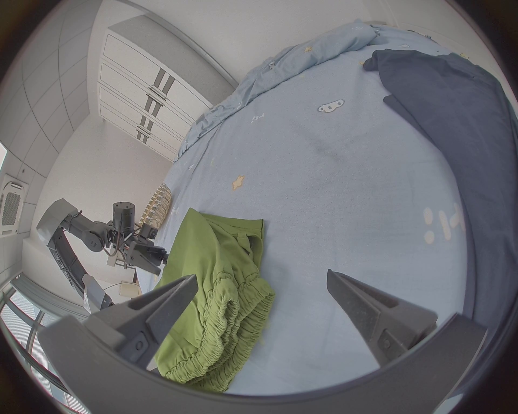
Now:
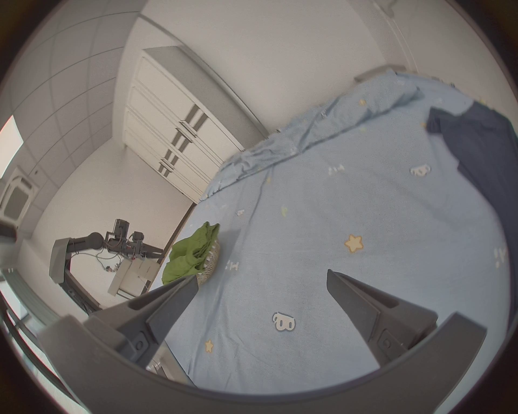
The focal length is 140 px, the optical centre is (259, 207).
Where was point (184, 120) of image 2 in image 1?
[153, 85]
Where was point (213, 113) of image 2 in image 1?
[179, 74]
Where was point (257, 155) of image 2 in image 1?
[213, 112]
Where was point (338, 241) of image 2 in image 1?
[229, 182]
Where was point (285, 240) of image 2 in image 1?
[204, 184]
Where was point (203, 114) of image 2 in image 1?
[170, 76]
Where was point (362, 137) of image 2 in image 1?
[296, 83]
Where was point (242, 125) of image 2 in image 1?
[212, 83]
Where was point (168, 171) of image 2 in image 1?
[146, 136]
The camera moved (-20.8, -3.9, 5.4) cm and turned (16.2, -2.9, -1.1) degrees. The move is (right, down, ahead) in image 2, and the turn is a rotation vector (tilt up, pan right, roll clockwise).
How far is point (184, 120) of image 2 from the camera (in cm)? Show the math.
Match in image 1: (153, 85)
Lens distortion: too large to triangulate
Depth: about 117.6 cm
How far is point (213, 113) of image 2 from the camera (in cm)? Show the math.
Match in image 1: (179, 74)
Lens distortion: too large to triangulate
Depth: about 109.7 cm
